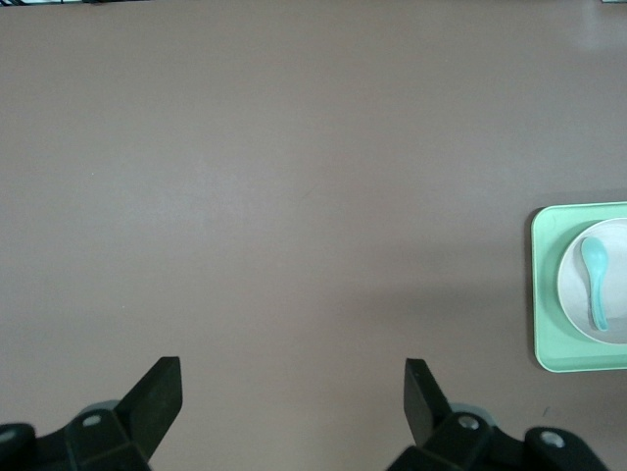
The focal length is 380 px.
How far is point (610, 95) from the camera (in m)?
0.59
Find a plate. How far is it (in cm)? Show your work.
Location: (573, 282)
Opposite edges: (592, 226), (592, 338)
Size in pixels = 338 - 226 = 112 px
Physical size ≈ 17.4 cm
Distance = focal length * physical size / size in pixels = 380 * 17.4 / 112 = 59.0 cm
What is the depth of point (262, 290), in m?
0.59
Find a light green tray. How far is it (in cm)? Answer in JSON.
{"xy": [564, 350], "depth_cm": 59.7}
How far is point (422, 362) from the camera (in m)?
0.14
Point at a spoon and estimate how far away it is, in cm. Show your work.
Location: (593, 249)
Opposite edges: (591, 237), (607, 328)
Size in pixels = sqrt((607 - 591)^2 + (328 - 237)^2) = 92 px
Physical size ≈ 14.4 cm
Distance = focal length * physical size / size in pixels = 380 * 14.4 / 92 = 59.5 cm
